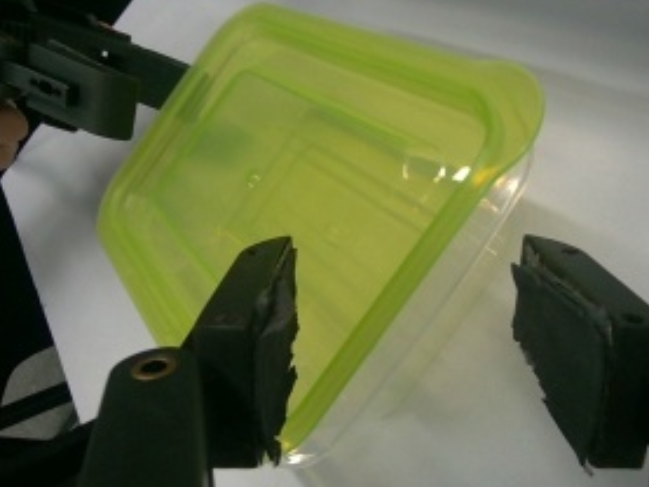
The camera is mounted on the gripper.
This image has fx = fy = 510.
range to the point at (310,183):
20.0 cm
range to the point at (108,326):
26.7 cm
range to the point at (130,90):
18.3 cm
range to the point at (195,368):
6.9 cm
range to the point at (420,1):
21.7 cm
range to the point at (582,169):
14.5 cm
